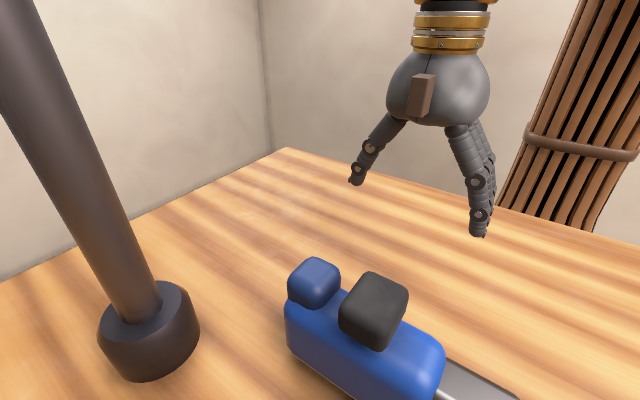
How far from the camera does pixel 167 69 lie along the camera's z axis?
1603 millimetres

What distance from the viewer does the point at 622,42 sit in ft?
2.237

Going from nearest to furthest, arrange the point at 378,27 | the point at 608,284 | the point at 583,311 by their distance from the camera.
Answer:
the point at 583,311 → the point at 608,284 → the point at 378,27

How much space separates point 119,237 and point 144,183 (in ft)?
5.654

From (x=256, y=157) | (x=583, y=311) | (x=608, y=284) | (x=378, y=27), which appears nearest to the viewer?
(x=583, y=311)

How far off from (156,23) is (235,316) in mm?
1733

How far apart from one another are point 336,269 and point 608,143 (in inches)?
36.53

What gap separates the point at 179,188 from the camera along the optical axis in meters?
1.893

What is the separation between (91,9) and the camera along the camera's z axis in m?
1.265

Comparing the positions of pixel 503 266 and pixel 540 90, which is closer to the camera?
pixel 503 266

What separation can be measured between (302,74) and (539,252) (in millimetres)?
1885

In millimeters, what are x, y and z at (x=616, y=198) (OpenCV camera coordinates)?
(1364, -7, 1325)

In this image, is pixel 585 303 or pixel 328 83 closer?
pixel 585 303

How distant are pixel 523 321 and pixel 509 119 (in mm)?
1415

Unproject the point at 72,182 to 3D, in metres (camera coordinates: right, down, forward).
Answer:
(-0.157, -0.011, 0.182)

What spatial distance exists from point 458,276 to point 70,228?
40.6cm

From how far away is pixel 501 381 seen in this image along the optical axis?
0.885 feet

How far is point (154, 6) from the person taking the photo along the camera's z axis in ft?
4.784

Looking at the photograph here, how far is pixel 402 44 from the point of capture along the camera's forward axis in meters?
1.550

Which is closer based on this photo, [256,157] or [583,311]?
[583,311]

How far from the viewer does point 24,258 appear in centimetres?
133.9

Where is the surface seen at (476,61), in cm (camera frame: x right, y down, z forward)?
(13.1, -11.6, 24.1)

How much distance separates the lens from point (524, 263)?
15.74 inches
